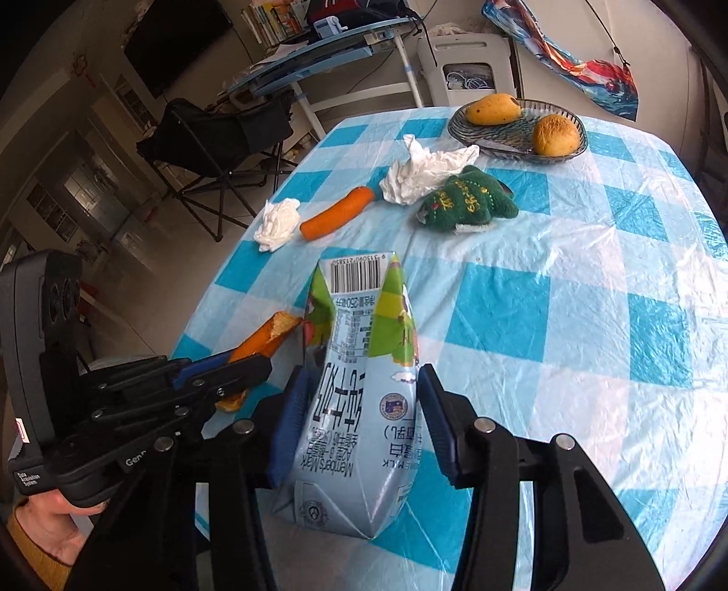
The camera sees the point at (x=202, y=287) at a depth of 1101 mm.
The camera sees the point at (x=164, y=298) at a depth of 1257 mm.
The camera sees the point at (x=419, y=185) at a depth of 193 mm.
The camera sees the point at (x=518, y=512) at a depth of 42 mm.
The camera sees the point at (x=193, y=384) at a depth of 117 mm.
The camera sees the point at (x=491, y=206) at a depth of 159 mm.
